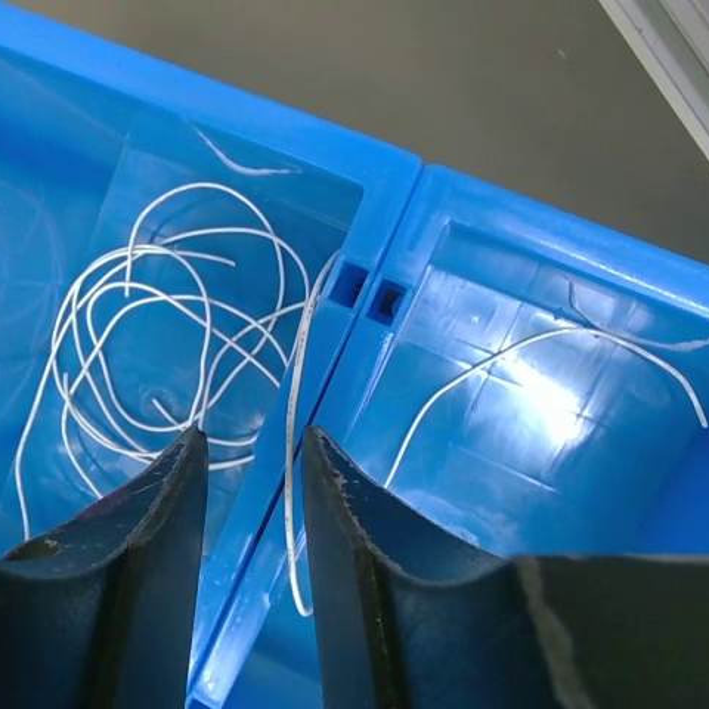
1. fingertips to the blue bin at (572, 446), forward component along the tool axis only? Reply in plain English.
The blue bin at (572, 446) is 47 mm ahead.
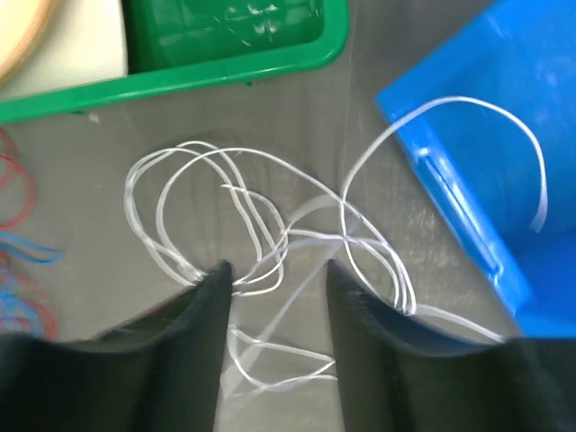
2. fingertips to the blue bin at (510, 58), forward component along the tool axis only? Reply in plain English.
The blue bin at (510, 58) is 124 mm ahead.
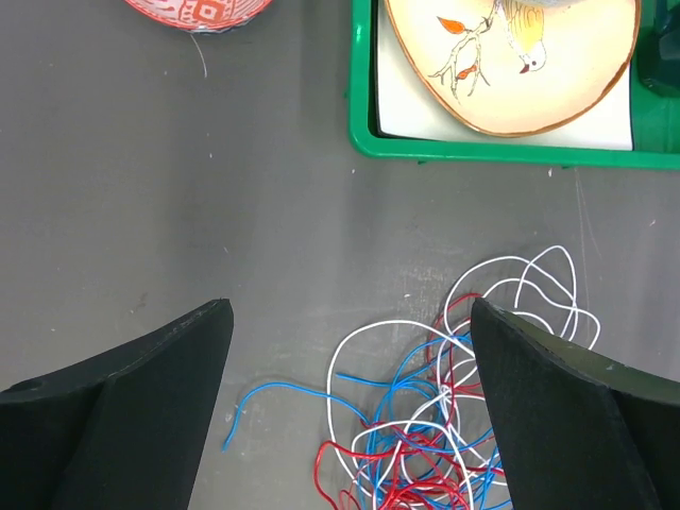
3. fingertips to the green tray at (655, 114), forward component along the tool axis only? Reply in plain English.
The green tray at (655, 114) is 246 mm ahead.
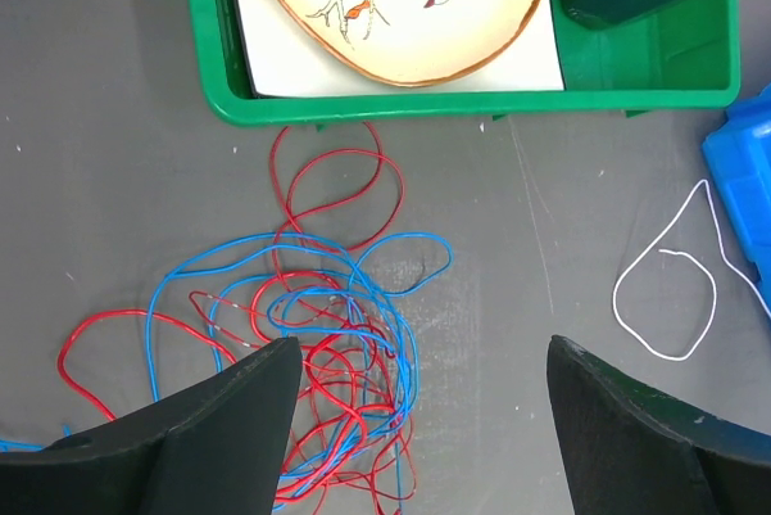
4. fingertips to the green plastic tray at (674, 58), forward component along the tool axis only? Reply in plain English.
The green plastic tray at (674, 58) is 317 mm ahead.
